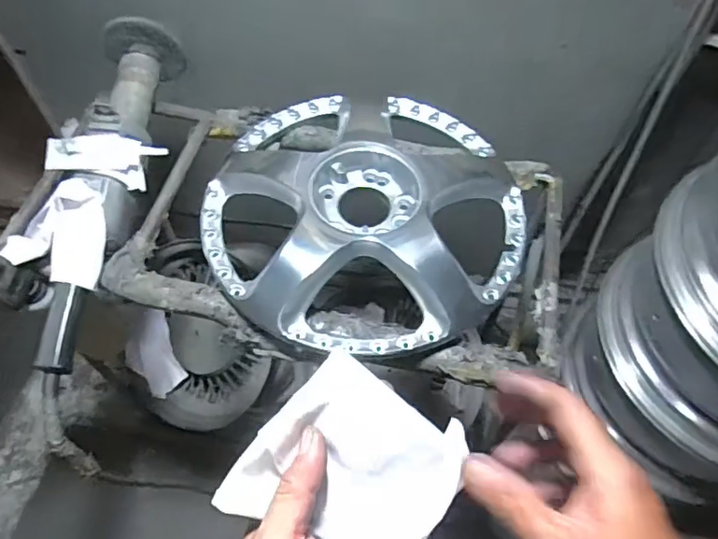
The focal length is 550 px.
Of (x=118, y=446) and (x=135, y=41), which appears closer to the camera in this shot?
(x=135, y=41)

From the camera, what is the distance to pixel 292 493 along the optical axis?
0.995 feet

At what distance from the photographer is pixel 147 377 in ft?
3.68

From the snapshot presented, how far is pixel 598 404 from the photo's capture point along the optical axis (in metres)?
1.09

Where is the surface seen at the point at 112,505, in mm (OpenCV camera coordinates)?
(-501, 480, 1121)

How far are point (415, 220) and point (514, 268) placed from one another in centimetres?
13.8

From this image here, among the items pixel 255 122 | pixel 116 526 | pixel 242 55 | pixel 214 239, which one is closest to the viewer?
pixel 214 239

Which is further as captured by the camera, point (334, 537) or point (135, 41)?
point (135, 41)

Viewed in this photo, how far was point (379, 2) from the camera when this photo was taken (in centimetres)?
128.7

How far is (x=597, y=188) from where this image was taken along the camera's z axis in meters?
1.12

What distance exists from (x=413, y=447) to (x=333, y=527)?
6.9 centimetres

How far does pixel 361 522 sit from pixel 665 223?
2.394 feet

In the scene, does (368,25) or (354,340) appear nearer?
(354,340)

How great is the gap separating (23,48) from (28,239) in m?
0.51

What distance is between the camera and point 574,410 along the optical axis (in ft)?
1.08

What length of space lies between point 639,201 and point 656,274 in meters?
0.42

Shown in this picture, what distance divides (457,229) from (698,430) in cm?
71.4

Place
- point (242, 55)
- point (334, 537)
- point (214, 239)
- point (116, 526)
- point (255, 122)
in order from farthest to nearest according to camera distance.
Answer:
point (242, 55), point (116, 526), point (255, 122), point (214, 239), point (334, 537)

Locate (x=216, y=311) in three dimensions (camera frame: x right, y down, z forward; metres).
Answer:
(-0.177, 0.052, 0.686)

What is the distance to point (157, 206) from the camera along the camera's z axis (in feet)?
2.55

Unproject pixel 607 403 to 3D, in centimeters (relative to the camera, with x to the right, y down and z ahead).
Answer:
(48.1, 25.9, 107.7)

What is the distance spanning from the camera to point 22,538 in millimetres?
1167

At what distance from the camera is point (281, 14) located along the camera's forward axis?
4.055ft
